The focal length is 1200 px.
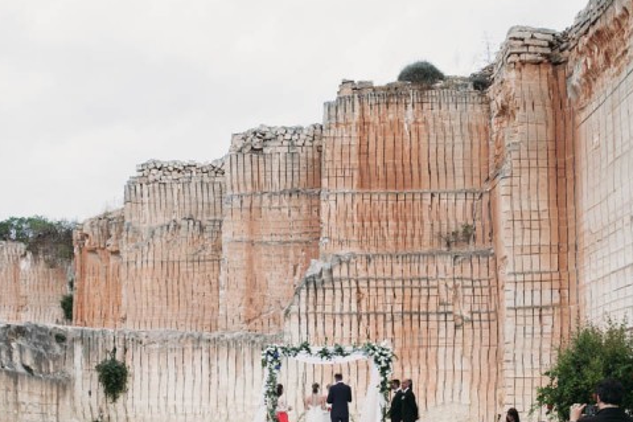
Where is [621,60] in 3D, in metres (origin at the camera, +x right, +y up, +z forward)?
(5.93, 2.93, 23.32)

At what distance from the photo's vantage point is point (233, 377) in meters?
29.0

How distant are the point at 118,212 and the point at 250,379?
733 inches

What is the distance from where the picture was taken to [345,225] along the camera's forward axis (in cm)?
3237

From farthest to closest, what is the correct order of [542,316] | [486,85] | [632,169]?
[486,85]
[542,316]
[632,169]

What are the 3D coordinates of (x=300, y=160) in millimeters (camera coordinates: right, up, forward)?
(-496, 1569, 37503)

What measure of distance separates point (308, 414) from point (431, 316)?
6.63 meters

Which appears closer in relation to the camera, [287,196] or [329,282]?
[329,282]

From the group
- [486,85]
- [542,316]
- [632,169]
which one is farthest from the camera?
[486,85]

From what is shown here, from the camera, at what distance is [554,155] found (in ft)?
90.8

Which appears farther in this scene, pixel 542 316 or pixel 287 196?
pixel 287 196

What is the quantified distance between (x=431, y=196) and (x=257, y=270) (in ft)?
24.1

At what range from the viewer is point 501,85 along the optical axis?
29.3 meters

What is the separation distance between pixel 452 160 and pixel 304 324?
638 centimetres

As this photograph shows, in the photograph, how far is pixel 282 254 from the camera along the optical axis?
1462 inches

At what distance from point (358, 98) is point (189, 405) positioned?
963 centimetres

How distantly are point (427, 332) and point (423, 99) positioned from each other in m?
6.83

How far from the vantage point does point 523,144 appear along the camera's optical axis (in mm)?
27814

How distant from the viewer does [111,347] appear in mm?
29508

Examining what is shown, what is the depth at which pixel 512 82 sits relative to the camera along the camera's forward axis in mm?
28262

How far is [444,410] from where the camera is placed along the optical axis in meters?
29.0

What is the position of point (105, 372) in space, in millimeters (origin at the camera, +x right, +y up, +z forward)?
(-5171, -3943, 29264)

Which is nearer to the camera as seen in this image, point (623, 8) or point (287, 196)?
point (623, 8)
